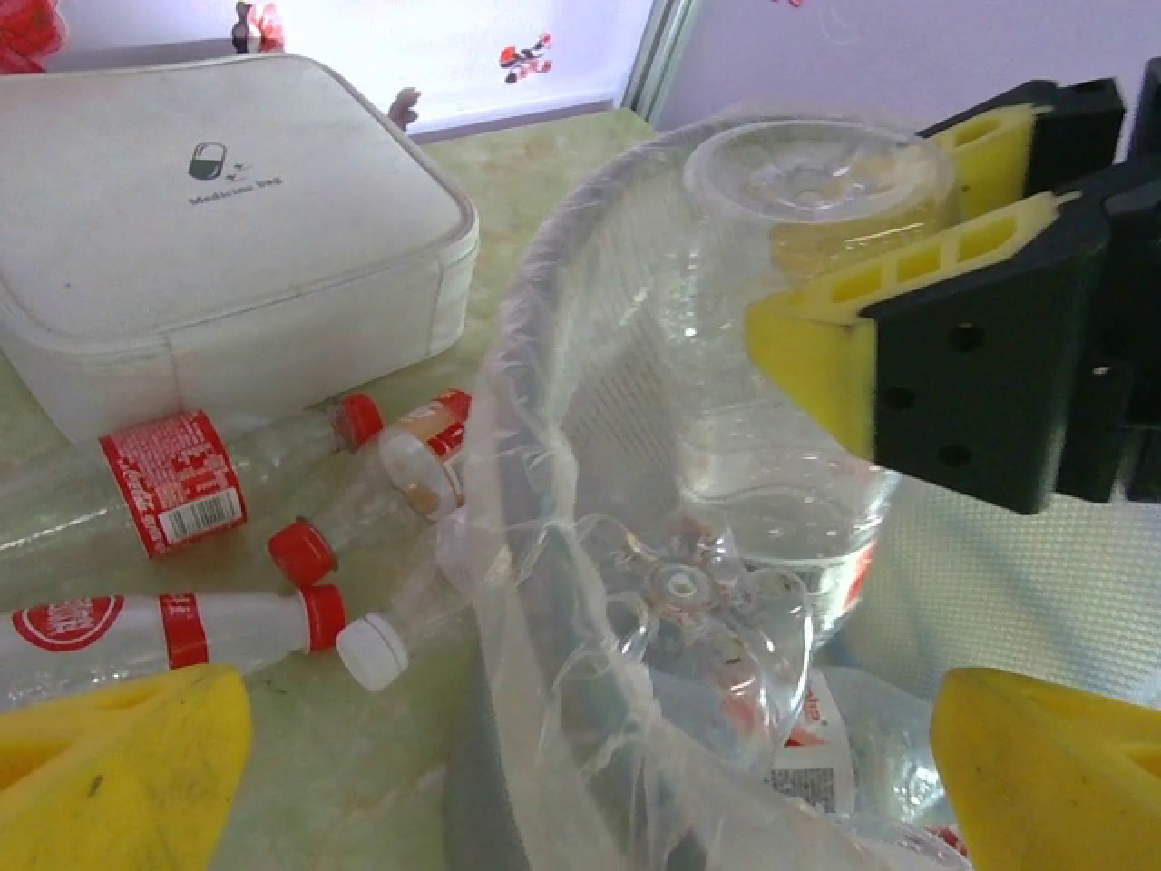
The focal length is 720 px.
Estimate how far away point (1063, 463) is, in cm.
14.3
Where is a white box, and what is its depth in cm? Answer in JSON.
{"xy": [218, 200], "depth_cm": 39.2}
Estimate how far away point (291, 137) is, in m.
0.444
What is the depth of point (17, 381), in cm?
39.1
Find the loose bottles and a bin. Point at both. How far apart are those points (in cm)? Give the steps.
Loose bottles: at (173, 481), depth ≈ 32.0 cm
Bin: at (525, 391), depth ≈ 11.6 cm
Offset in the image plane ≈ 17.7 cm
Depth offset = 32.0 − 11.6 = 20.4 cm
Total distance = √(offset in the image plane² + depth offset²) = √(17.7² + 20.4²) = 27.0 cm
